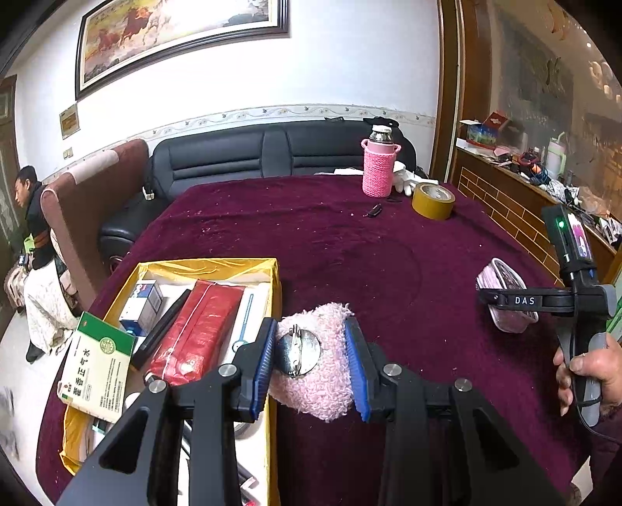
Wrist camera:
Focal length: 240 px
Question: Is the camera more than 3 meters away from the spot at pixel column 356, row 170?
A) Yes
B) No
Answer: B

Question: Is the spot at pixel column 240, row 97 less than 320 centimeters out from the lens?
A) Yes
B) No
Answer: A

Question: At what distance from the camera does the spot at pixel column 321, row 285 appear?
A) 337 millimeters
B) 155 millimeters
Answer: A

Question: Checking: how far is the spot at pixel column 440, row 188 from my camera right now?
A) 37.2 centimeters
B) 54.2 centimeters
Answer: B

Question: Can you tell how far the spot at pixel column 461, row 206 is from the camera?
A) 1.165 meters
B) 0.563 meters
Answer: B

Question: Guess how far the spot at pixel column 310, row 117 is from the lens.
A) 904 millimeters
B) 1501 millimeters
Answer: B

